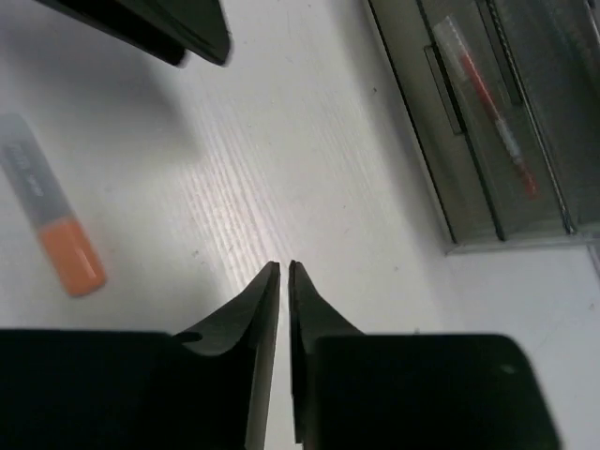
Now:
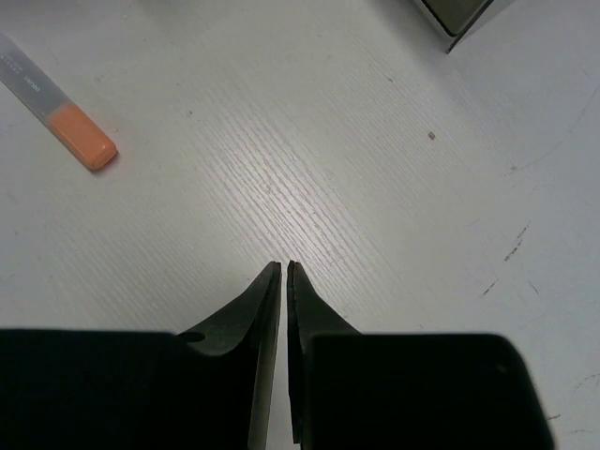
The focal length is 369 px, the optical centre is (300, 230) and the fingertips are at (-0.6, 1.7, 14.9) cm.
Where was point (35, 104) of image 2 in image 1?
[31, 208]
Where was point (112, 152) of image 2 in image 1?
[101, 283]
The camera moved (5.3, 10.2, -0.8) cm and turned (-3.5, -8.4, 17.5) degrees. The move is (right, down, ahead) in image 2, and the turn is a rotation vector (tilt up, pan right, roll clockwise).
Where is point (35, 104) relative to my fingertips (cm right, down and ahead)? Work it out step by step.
Match in image 1: (31, 208)
Lens distortion: small
Corrected for the turn = (31, 208) rotated by (3.5, 8.4, -17.5) degrees = (108, 256)
Disparity in y = 256 - 104 = 152 px
Pixels from centre = 256 - 230 = 26 px
Depth = (focal length * move down - pixels from centre * move ahead) / disparity = (369 * 10.2 - 26 * (-0.8)) / 152 = (3763.8 - (-20.8)) / 152 = 3784.6 / 152 = 24.9 cm
Right of the camera ~ -18.2 cm
Down from the camera ~ -8.7 cm
From the fingertips = (right, down, depth) - fingertips = (-18.2, -8.7, 24.9) - (-0.6, 1.7, 14.9) = (-17.6, -10.4, 10.0) cm
Between the fingers? no
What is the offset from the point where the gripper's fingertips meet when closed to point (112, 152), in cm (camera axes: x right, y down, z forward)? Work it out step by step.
Match in image 1: (101, 283)
Lens distortion: small
Corrected for the turn = (101, 283) rotated by (3.5, 8.4, -17.5) degrees = (187, 303)
Disparity in y = 303 - 152 = 151 px
Pixels from centre = 303 - 230 = 73 px
Depth = (focal length * move down - pixels from centre * move ahead) / disparity = (369 * 10.2 - 73 * (-0.8)) / 151 = (3763.8 - (-58.4)) / 151 = 3822.2 / 151 = 25.3 cm
Right of the camera = (x - centre x) * depth / focal length = (112 - 300) * 25.3 / 369 = -12.9 cm
Down from the camera = (y - centre y) * depth / focal length = (152 - 230) * 25.3 / 369 = -5.3 cm
From the fingertips = (right, down, depth) - fingertips = (-12.9, -5.3, 25.3) - (-0.6, 1.7, 14.9) = (-12.3, -7.0, 10.4) cm
Between the fingers? no
